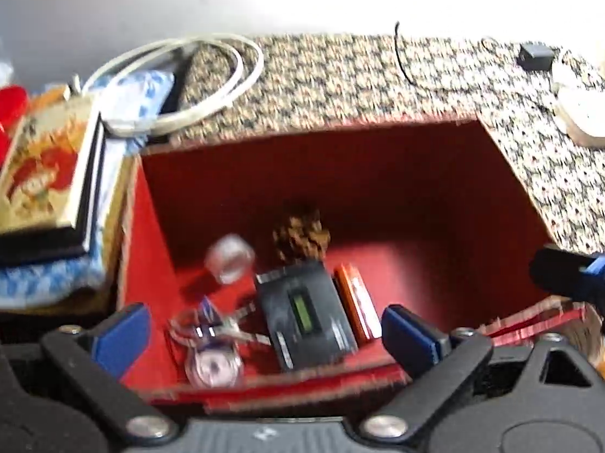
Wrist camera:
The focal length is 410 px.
Considering only the image's vertical axis, the way the small screen lies from the red-lined cardboard box at pixel (392, 175) is down.
The red-lined cardboard box at pixel (392, 175) sits, compared with the tape roll, to the right in the photo.
Horizontally in the image, the pine cone is, relative to the red-lined cardboard box at pixel (392, 175), to the left.
To get the small screen at pixel (303, 314) to the position of the tape roll at pixel (230, 258), move it in camera terms 0.059 metres to the left, 0.043 metres up and 0.021 metres forward.
Looking at the image, the pine cone is positioned relative to the small screen in this vertical direction: up.
